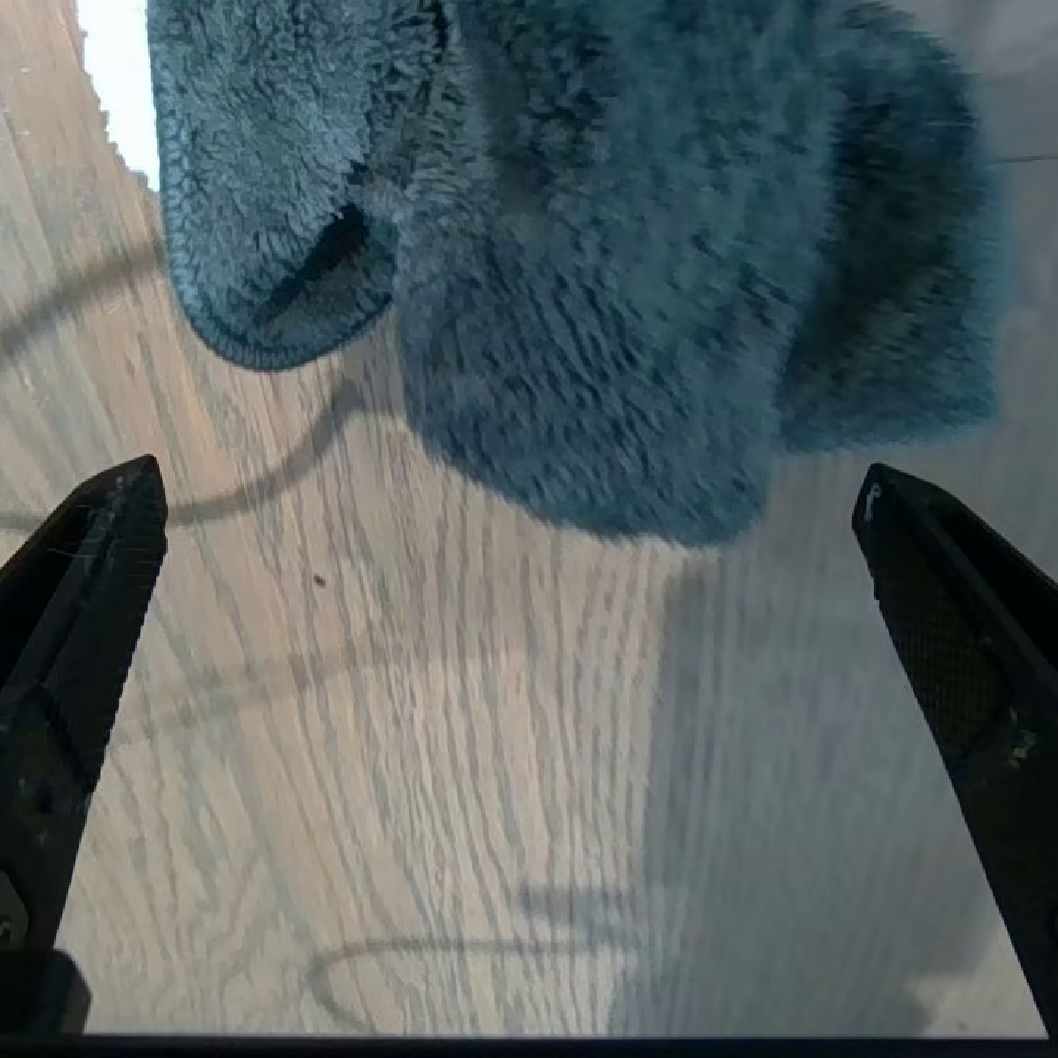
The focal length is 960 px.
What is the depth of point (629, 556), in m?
0.215
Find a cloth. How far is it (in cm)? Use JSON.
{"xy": [609, 265], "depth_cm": 9.9}
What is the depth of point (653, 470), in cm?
11.5
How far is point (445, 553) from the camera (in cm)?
22.3
